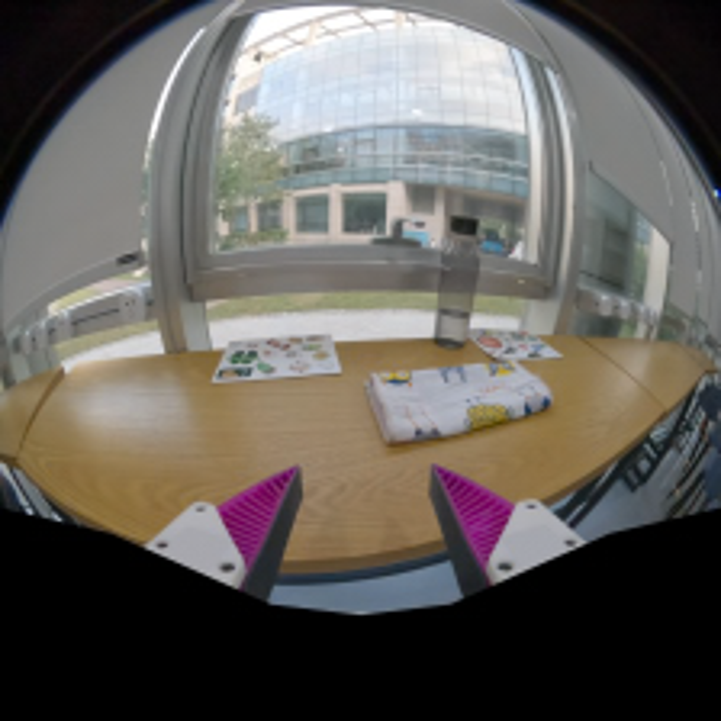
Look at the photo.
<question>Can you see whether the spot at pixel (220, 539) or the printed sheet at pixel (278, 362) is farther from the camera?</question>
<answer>printed sheet at pixel (278, 362)</answer>
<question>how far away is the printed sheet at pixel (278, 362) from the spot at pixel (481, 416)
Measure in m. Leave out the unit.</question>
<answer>0.331</answer>
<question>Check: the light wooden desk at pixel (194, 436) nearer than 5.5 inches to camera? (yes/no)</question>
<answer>No.</answer>
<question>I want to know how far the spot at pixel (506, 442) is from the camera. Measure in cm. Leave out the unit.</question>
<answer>30.9</answer>
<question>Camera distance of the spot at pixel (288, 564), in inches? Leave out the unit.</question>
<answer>7.3</answer>
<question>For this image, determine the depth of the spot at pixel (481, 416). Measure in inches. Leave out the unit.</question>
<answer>12.9</answer>
